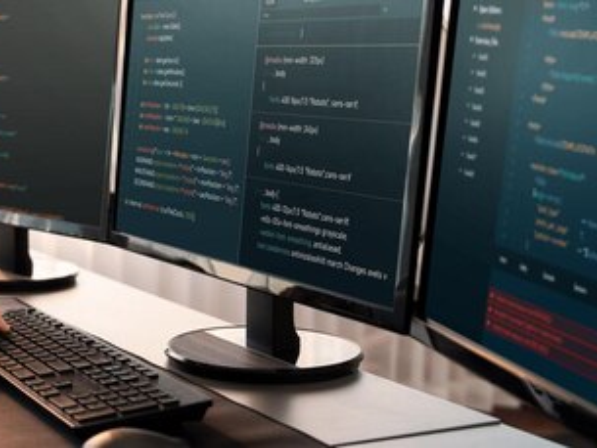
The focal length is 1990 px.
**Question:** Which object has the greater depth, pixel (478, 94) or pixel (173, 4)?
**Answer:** Pixel (173, 4).

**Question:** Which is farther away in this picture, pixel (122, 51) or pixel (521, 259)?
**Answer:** Pixel (122, 51).

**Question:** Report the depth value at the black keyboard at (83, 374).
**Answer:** 2.34 m.

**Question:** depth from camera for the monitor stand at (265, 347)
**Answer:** 2.51 m.

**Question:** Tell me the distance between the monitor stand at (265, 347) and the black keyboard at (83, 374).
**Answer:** 0.29 m.

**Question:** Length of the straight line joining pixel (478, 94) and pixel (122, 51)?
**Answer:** 0.72 m.

